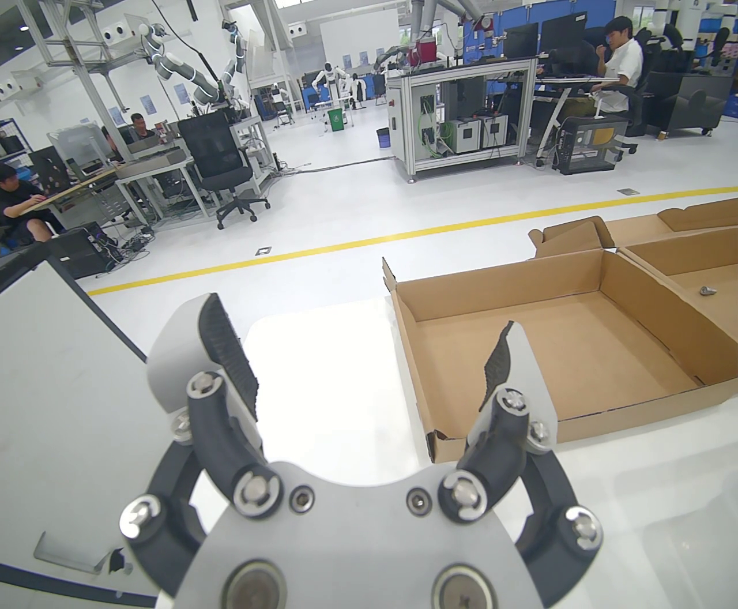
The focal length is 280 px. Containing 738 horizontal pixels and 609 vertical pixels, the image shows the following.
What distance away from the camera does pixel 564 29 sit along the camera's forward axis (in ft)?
6.744

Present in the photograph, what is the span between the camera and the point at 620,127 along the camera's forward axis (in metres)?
2.284

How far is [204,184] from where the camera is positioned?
267.0 centimetres

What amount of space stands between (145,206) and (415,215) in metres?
3.606

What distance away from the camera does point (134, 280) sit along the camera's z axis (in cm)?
237.3

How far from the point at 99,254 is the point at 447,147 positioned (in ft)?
12.077

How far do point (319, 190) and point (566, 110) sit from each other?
2.607 m

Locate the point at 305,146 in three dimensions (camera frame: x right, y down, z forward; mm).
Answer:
(-944, -2859, 4791)

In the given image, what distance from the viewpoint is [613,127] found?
7.511ft

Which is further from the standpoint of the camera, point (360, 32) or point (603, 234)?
point (360, 32)

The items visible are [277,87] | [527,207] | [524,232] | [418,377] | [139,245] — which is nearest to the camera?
[418,377]

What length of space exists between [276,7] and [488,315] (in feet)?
23.104

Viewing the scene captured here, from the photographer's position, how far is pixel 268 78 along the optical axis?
5261 mm

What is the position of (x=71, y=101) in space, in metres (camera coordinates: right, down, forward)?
(-3.880, -2.790, 3.266)

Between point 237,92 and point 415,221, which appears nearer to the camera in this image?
point 415,221

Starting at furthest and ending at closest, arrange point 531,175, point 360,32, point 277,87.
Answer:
1. point 277,87
2. point 360,32
3. point 531,175

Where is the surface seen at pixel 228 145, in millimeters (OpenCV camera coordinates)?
(-1327, -1655, 2721)

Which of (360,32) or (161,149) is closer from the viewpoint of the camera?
(161,149)

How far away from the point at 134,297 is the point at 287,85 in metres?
5.763

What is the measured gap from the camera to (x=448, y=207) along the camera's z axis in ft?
7.557

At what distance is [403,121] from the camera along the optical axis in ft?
8.557

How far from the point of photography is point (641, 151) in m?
2.629

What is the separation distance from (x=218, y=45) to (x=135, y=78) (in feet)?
3.909
